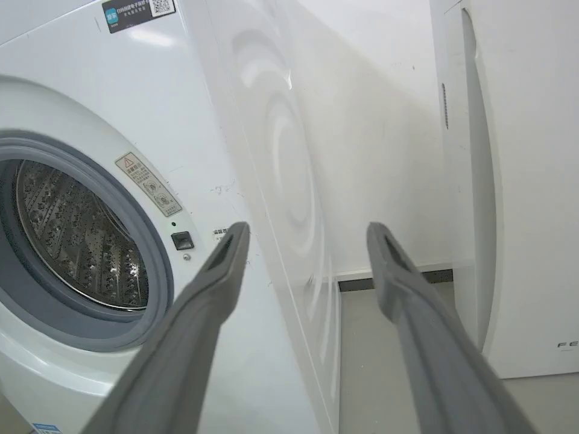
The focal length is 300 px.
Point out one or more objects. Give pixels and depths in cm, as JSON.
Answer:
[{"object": "white FEELBIRD appliance", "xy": [569, 181], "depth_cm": 37.2}]

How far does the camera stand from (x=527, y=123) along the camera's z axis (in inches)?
14.14

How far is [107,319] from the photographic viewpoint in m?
0.534

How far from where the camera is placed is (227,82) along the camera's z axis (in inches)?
11.55

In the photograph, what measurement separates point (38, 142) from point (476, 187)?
588mm

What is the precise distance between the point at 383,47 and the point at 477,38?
350 mm

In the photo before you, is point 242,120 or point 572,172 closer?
point 242,120

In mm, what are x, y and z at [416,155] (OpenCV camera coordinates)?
(319, -154, 731)

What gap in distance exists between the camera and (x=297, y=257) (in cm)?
47.0

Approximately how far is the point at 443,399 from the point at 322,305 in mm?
566

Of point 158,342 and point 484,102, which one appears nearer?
point 158,342

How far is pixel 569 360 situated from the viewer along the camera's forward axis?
0.506 meters

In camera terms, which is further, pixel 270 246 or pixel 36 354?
pixel 36 354

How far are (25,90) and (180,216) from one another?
0.207m

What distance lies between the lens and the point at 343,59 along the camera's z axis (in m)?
0.680

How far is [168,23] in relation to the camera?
0.814ft

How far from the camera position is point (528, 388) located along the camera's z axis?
53.7cm

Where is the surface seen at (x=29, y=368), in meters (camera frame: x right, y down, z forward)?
(-0.446, 0.261, 0.508)
